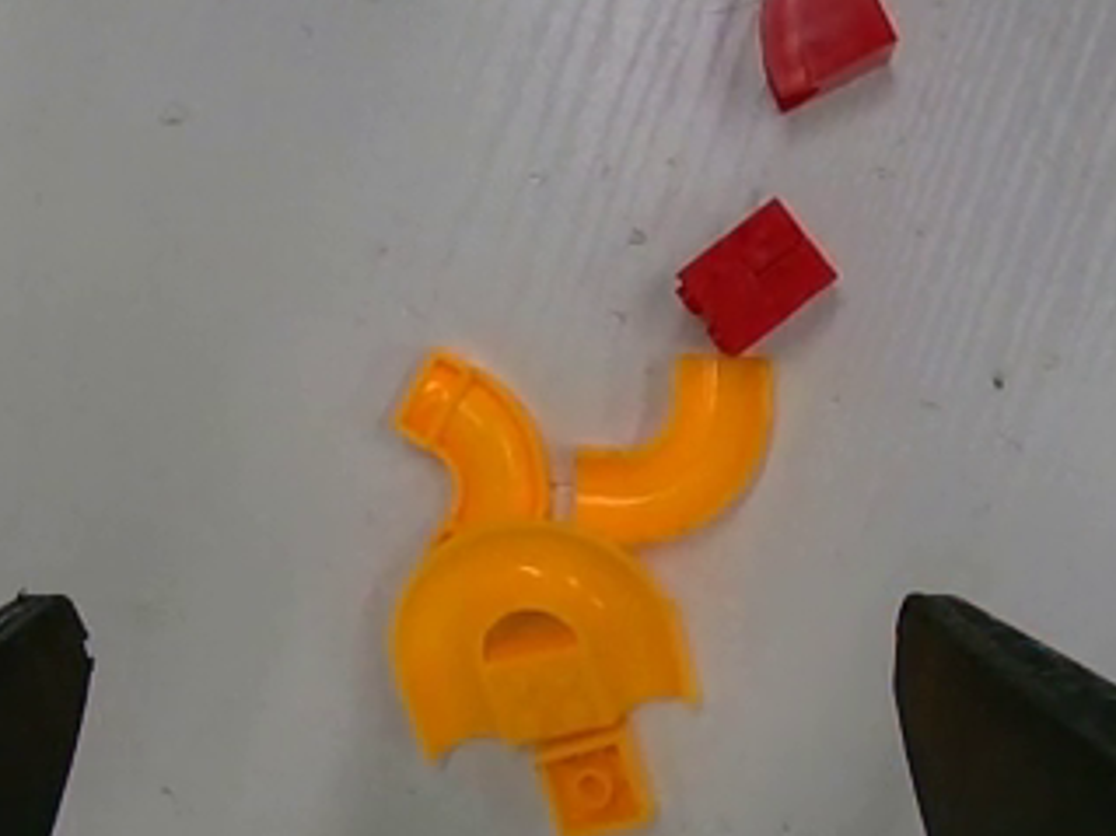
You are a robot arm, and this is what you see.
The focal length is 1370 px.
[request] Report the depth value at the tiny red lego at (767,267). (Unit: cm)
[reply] 21.1 cm
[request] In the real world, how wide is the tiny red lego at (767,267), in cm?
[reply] 2.0 cm
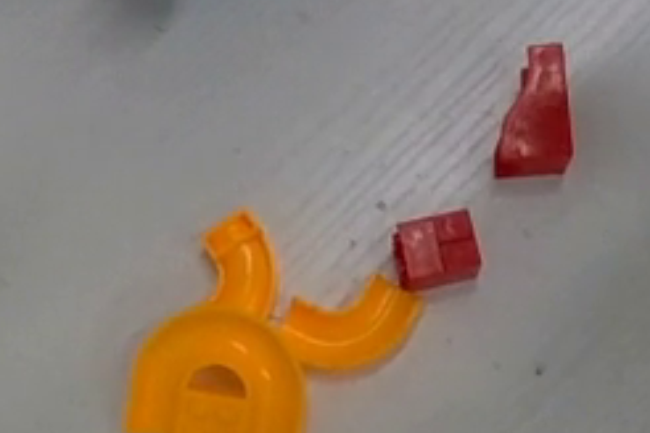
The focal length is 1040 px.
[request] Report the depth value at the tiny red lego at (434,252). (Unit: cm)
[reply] 27.0 cm
